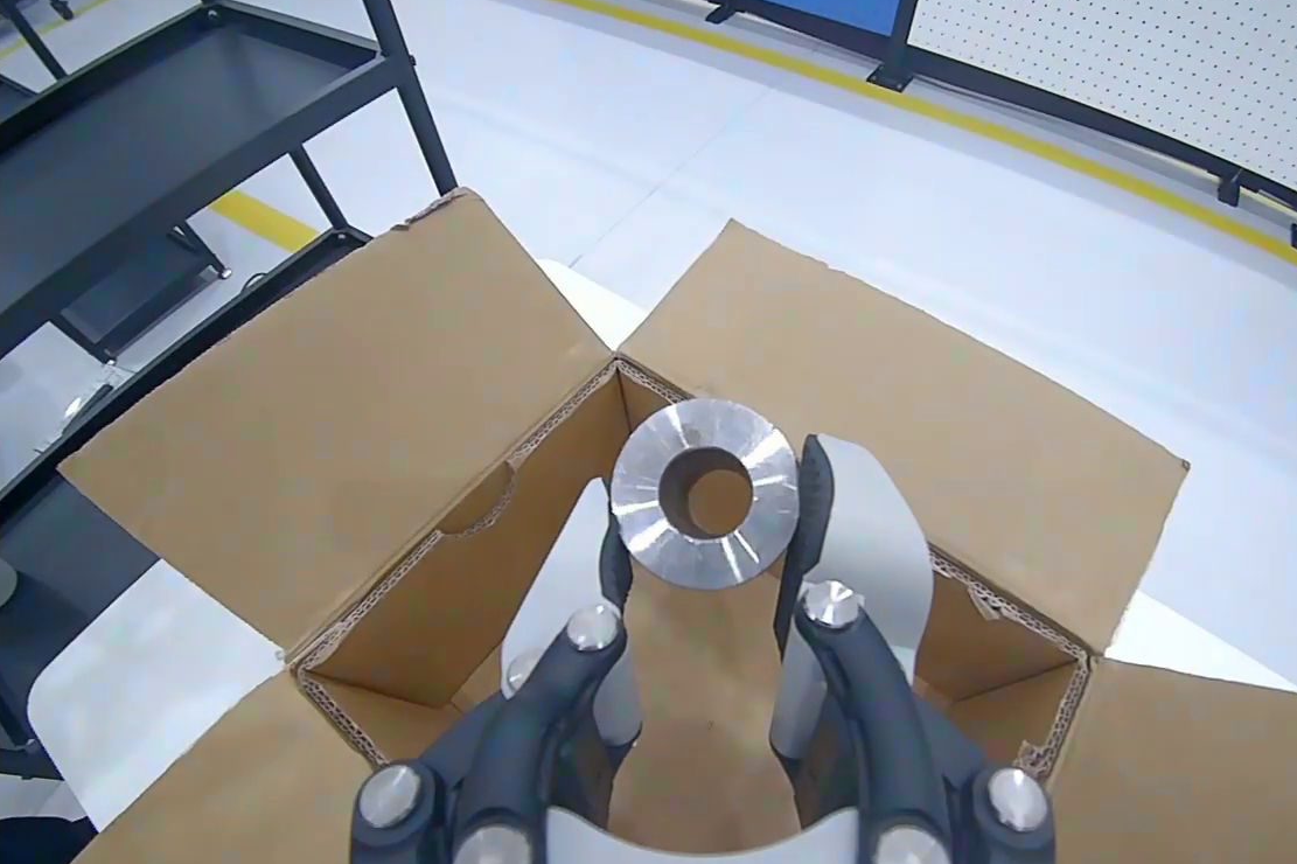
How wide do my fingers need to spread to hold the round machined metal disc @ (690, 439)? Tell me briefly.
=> It measures about 36 mm.
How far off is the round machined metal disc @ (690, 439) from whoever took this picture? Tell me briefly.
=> 111 mm, roughly.
